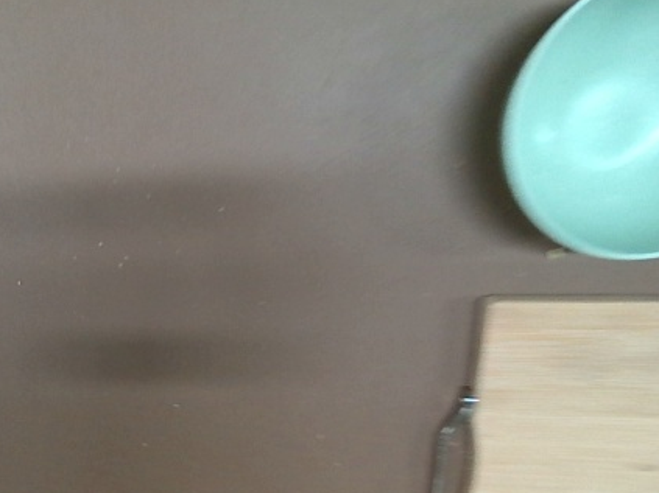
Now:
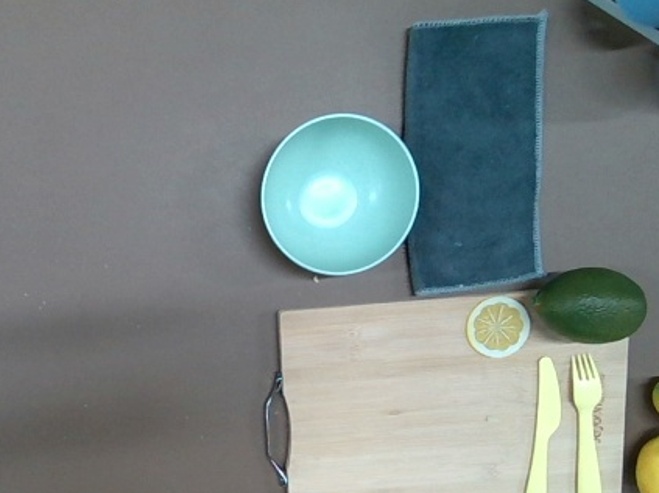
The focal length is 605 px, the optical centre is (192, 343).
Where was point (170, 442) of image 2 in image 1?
[292, 468]
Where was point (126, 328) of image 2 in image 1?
[245, 306]
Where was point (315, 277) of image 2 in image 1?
[559, 250]
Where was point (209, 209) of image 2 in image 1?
[397, 127]
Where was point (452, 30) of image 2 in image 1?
out of view
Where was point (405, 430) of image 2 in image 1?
out of view
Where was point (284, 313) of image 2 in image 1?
[496, 304]
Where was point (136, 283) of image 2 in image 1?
[266, 239]
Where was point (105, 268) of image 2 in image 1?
[220, 212]
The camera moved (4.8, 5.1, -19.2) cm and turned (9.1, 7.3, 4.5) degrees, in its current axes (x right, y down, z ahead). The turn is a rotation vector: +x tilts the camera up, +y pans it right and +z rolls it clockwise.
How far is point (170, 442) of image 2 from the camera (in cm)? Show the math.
In image 1: (292, 468)
Lens distortion: small
With the camera's turn undone = (292, 468) rotated by (-9.1, -7.3, -4.5) degrees = (230, 564)
Parallax in y = 564 - 442 = 122 px
Pixels from centre = 564 - 343 = 221 px
Depth = (focal length * move down - pixels from centre * move ahead) / parallax = (605 * 5.1 - 221 * (-19.2)) / 122 = (3085.5 - (-4243.2)) / 122 = 7328.7 / 122 = 60.1 cm
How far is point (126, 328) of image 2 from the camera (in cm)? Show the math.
In image 1: (245, 306)
Lens distortion: small
With the camera's turn undone = (245, 306) rotated by (-9.1, -7.3, -4.5) degrees = (168, 401)
Parallax in y = 401 - 328 = 73 px
Pixels from centre = 401 - 343 = 58 px
Depth = (focal length * move down - pixels from centre * move ahead) / parallax = (605 * 5.1 - 58 * (-19.2)) / 73 = (3085.5 - (-1113.6)) / 73 = 4199.1 / 73 = 57.5 cm
